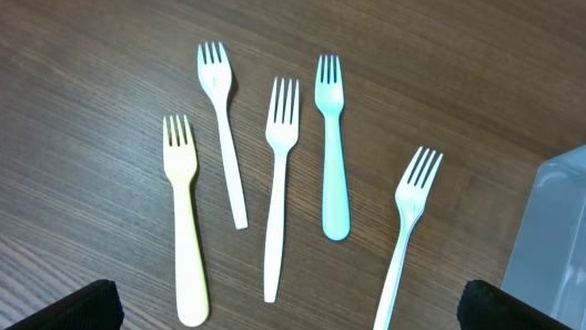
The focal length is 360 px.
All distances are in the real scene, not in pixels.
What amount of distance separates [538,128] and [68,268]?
0.420m

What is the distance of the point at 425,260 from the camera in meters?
0.292

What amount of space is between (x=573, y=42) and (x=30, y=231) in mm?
527

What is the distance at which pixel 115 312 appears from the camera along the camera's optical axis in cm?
9.3

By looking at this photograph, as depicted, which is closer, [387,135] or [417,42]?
[387,135]

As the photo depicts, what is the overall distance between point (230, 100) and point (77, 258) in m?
0.170

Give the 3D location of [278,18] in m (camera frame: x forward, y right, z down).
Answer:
(0.339, -0.014, -0.138)

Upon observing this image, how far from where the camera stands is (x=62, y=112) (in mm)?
293

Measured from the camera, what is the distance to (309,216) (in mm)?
292

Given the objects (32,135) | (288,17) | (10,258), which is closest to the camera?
(10,258)

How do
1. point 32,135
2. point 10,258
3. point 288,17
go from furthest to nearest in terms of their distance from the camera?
point 288,17 > point 32,135 > point 10,258

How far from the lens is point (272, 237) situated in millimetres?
281

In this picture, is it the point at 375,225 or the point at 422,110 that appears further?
the point at 422,110

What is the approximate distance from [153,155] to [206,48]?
0.105 metres

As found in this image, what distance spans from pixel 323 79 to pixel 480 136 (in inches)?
6.01

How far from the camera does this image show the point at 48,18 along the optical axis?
31.5cm

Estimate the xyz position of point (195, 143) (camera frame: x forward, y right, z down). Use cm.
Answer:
(29.8, -8.0, -1.7)

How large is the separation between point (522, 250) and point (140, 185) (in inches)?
12.31

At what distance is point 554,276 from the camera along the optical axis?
0.243 metres

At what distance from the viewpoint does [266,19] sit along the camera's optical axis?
33.8 cm

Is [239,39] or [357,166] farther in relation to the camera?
[239,39]

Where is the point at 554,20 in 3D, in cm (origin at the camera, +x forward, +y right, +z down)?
(37.5, 27.4, -15.1)

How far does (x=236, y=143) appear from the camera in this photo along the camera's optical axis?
302mm
